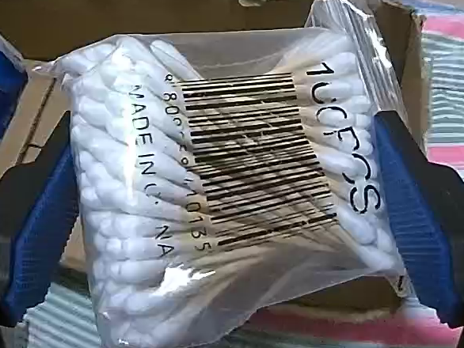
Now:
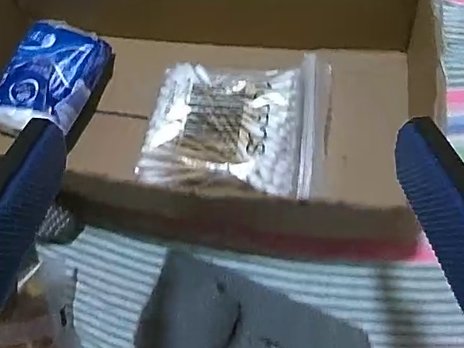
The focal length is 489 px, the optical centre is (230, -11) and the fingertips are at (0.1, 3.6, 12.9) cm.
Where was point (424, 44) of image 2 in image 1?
[412, 92]
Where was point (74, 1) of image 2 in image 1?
[33, 30]
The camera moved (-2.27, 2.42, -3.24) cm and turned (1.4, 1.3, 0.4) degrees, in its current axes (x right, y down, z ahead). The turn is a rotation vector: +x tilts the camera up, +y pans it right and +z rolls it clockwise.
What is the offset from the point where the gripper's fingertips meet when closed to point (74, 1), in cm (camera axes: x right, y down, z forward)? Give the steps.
Match in image 1: (33, 30)
Lens distortion: too large to triangulate
Depth ~ 29.3 cm
Right of the camera ~ -9.7 cm
Down from the camera ~ 0.7 cm
From the fingertips = (right, down, depth) - fingertips = (-9.7, 0.7, 29.3) - (0.1, 3.6, 12.9) = (-9.8, -2.9, 16.4) cm
If I closed now, would that point be between the fingertips? no
